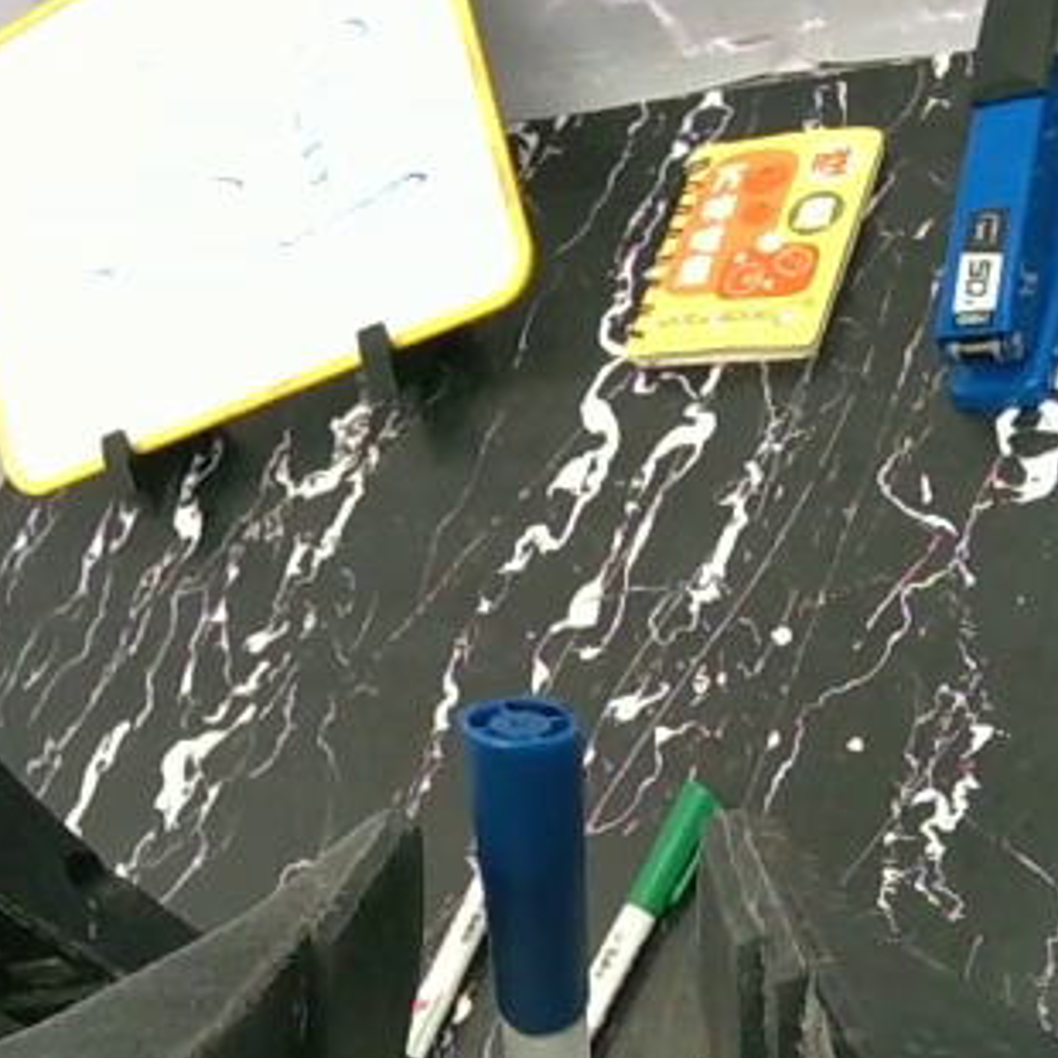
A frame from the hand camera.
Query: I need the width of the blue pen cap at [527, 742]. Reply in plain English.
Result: The real width of the blue pen cap at [527, 742] is roughly 0.4in.
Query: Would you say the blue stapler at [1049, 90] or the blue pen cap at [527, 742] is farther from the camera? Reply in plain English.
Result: Of the blue stapler at [1049, 90] and the blue pen cap at [527, 742], the camera is farther from the blue stapler.
